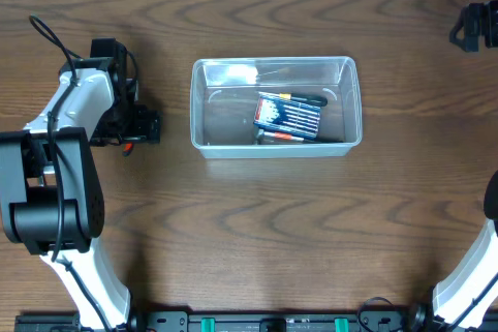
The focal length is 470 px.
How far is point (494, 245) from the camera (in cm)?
55.9
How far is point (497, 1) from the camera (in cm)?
66.3
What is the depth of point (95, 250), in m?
0.591
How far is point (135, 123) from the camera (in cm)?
85.5
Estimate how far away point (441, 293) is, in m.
0.677
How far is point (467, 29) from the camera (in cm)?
68.1
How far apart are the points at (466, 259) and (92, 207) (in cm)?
48.7
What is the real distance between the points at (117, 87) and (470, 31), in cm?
52.3
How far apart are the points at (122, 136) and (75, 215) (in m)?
0.355
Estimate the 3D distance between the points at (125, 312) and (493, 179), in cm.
52.8
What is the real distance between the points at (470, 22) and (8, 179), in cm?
63.9
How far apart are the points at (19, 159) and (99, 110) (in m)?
0.165
